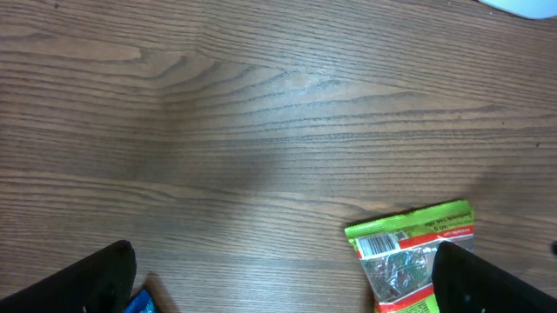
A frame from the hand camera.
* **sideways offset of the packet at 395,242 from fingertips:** right by 124 mm
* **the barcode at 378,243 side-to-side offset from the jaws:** right by 106 mm
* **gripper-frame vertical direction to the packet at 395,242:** down
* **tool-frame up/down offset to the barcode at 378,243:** down by 143 mm
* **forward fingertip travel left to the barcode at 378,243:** 159 mm
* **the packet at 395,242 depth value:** 300 mm
